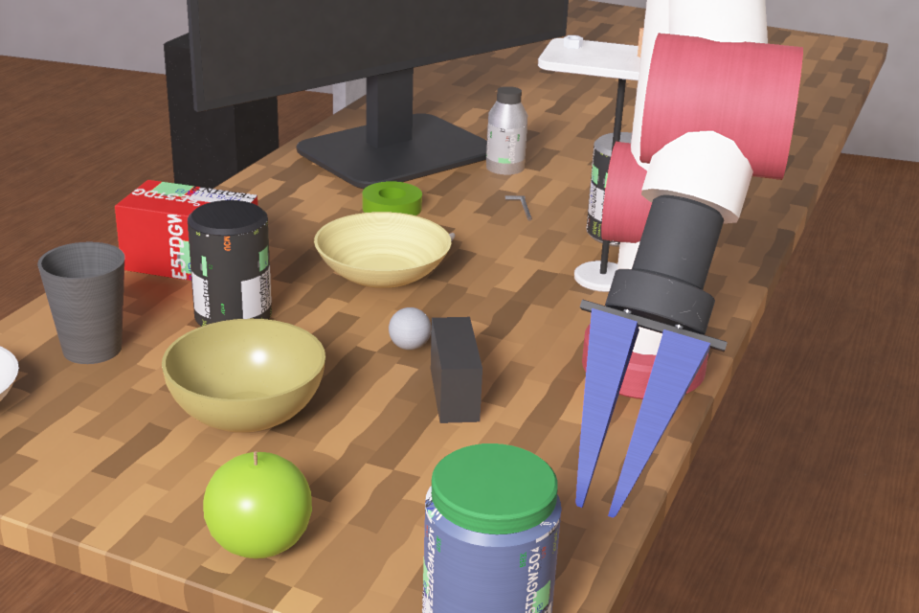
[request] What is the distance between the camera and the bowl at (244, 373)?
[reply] 1.1 m
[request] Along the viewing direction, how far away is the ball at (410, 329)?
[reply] 1.2 m
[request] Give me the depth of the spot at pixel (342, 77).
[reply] 1.5 m
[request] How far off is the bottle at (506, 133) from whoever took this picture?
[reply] 1.5 m
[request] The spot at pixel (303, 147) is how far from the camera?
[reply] 1.6 m
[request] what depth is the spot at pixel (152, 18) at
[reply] 4.2 m
